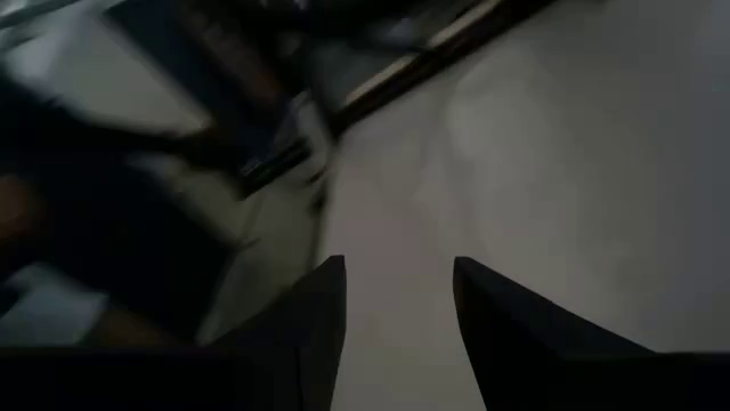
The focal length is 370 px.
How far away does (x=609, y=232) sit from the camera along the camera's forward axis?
254mm

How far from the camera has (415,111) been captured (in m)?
0.56

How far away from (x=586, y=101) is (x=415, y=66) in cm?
33.2

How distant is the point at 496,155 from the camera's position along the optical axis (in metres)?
0.38

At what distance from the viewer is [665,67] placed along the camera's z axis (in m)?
0.32

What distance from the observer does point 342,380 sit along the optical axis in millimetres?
300

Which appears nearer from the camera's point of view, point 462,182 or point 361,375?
point 361,375

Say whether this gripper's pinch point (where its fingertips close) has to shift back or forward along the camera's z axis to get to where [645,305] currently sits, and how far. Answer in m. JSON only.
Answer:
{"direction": "forward", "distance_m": 0.102}

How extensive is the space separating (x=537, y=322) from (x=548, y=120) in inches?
14.10

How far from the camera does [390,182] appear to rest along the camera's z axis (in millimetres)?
473

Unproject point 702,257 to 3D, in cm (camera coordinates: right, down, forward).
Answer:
(19.4, 2.8, 21.1)

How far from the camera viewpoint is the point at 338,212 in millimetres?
502

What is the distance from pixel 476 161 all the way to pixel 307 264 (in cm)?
23.6

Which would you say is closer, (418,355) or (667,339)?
(667,339)

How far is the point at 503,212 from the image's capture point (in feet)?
1.06

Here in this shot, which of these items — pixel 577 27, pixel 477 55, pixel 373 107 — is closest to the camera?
pixel 577 27

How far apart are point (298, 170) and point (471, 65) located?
361 millimetres

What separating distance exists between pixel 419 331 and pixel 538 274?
9.9 centimetres

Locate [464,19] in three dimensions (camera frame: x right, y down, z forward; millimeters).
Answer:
(172, -330, 644)

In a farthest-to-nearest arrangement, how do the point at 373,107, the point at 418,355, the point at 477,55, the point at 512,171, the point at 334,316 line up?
1. the point at 373,107
2. the point at 477,55
3. the point at 512,171
4. the point at 418,355
5. the point at 334,316

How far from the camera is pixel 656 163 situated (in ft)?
0.88

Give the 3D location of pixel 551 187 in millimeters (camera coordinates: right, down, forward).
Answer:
(157, -17, 311)

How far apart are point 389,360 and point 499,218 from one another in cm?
15.2

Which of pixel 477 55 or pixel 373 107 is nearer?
pixel 477 55

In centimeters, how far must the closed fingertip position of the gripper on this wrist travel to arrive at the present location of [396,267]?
25.4

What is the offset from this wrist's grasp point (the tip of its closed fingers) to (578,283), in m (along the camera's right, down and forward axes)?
(0.129, 0.031, 0.133)

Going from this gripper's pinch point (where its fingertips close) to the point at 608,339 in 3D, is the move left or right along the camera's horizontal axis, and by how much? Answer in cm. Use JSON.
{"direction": "right", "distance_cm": 3.0}
